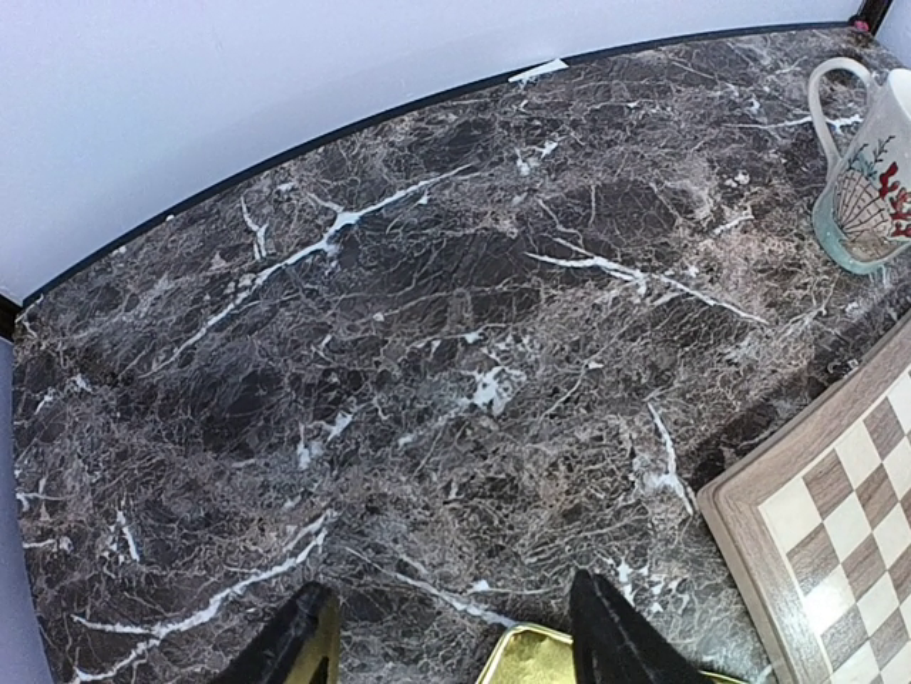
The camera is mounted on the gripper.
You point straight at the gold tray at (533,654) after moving 1.8 inches to the right and 6.1 inches down.
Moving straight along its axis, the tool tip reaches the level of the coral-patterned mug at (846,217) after 8.1 inches.
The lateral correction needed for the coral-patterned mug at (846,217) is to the right.
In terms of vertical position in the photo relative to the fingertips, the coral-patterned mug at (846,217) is further up.
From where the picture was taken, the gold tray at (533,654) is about 8.8 inches away.
